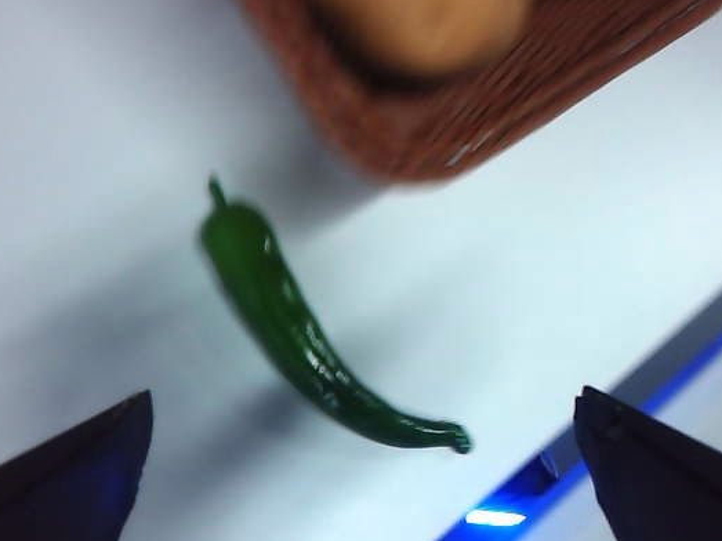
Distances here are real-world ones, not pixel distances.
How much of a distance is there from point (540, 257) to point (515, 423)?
0.086m

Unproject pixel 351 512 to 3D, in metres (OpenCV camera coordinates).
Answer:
(-0.004, 0.106, 0.273)

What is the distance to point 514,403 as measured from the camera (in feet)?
0.981

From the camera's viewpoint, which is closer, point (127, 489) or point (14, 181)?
point (127, 489)

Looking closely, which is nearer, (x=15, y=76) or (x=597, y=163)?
(x=15, y=76)

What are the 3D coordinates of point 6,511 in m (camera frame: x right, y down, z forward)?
(-0.041, 0.028, 0.072)

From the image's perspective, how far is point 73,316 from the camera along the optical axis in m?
0.270

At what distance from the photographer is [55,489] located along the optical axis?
82 millimetres

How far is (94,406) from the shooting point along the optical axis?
26.2 centimetres

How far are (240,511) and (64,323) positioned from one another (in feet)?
0.712

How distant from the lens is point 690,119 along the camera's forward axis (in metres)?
0.369

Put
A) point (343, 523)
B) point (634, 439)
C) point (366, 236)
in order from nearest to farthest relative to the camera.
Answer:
1. point (634, 439)
2. point (343, 523)
3. point (366, 236)

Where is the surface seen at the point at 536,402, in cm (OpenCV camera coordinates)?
(8.5, 6.4, 30.2)

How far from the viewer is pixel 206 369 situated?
0.271 m

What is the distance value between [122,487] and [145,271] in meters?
0.188

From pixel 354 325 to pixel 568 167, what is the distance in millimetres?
150

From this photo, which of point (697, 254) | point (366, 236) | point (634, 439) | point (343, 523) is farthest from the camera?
point (697, 254)

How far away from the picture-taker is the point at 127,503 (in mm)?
106

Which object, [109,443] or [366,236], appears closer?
[109,443]

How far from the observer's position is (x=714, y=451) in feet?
0.281

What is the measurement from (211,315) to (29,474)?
19.8 cm

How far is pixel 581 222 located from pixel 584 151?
1.70 inches

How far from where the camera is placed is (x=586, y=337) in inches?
12.47
